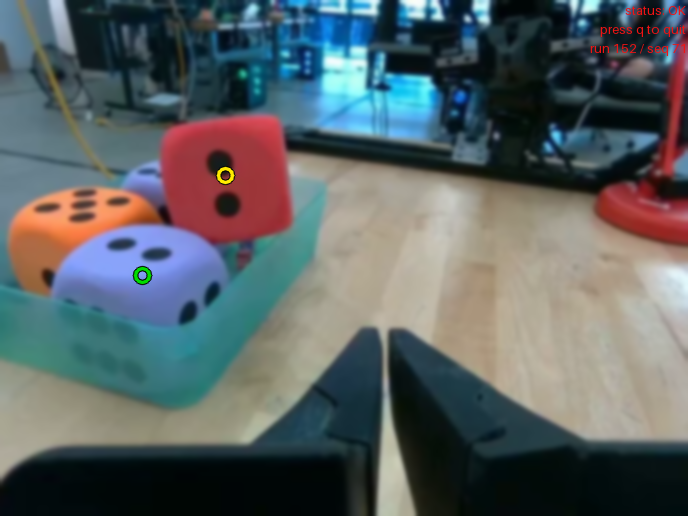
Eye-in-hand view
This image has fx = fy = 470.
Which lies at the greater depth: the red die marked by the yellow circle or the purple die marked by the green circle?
the red die
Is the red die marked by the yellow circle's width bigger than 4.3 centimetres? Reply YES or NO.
YES
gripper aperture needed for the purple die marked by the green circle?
8.6 centimetres
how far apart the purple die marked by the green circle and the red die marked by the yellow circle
8.5 centimetres
